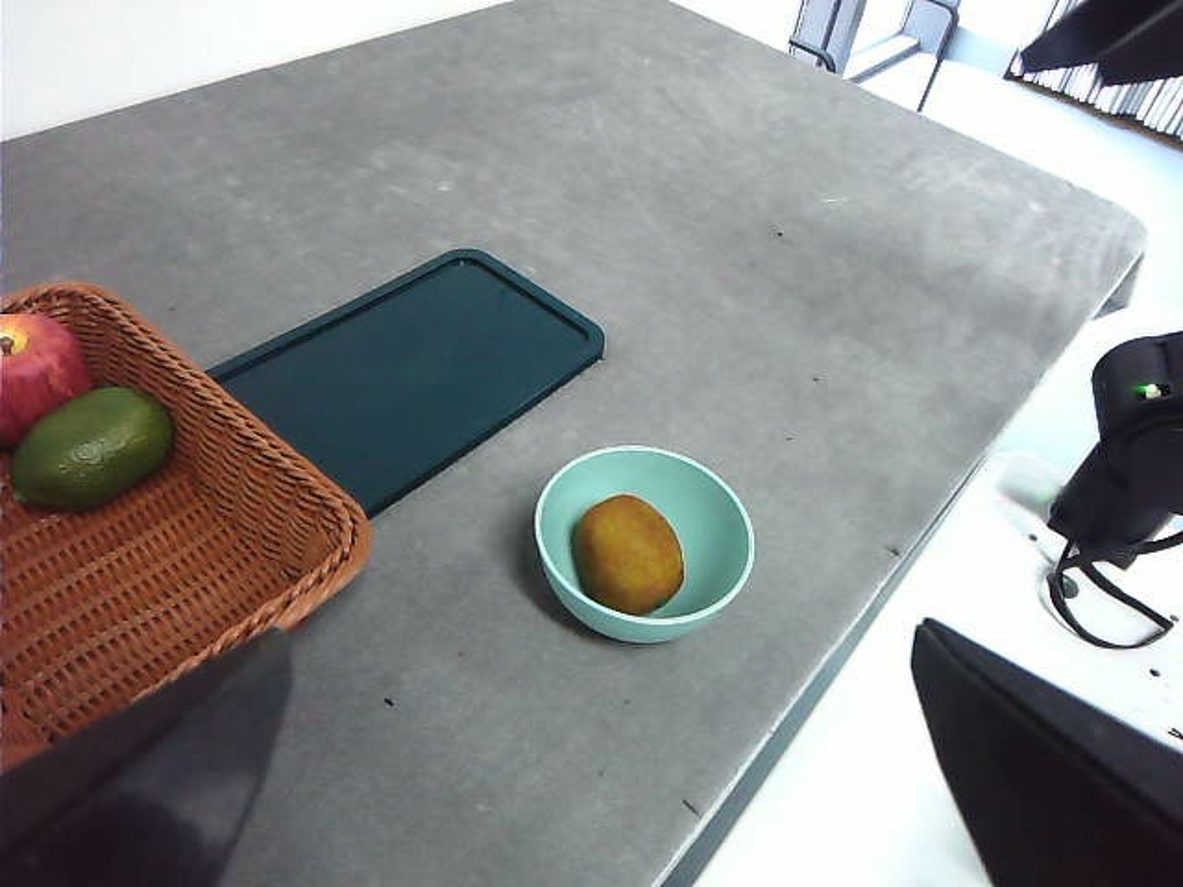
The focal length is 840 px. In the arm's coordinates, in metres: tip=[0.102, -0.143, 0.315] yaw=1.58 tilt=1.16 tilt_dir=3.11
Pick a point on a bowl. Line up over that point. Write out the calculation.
Bowl: at (703, 592)
Spot straight below the gripper: below the picture
Gap right in the picture ≈ 0.080 m
Gap up in the picture ≈ 0.210 m
Picture right, in the arm's axes = (cos(yaw), sin(yaw)) = (cos(1.58), sin(1.58)) = (-0.009, 1.000)
Picture up, in the arm's axes = (-sin(yaw), cos(yaw)) = (-1.000, -0.009)
Move = gap right * picture right + gap up * picture up = 0.080 * (-0.009, 1.000) + 0.210 * (-1.000, -0.009) = (-0.211, 0.078) m
Goal = tip + move = (0.102, -0.143) + (-0.211, 0.078) = (-0.109, -0.065) m
Length of the move = sqrt((-0.211)^2 + 0.078^2) = 0.225 m
Lined up before the move (within 0.02 m)? 0.225 >= 0.02, so no
